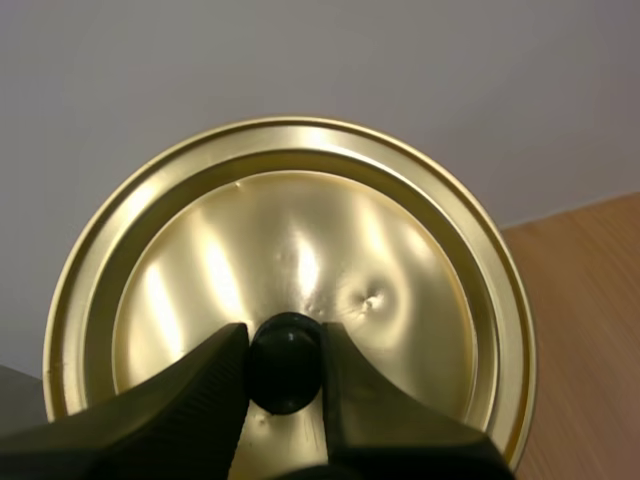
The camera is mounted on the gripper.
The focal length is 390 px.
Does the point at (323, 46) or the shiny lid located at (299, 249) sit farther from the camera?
The point at (323, 46).
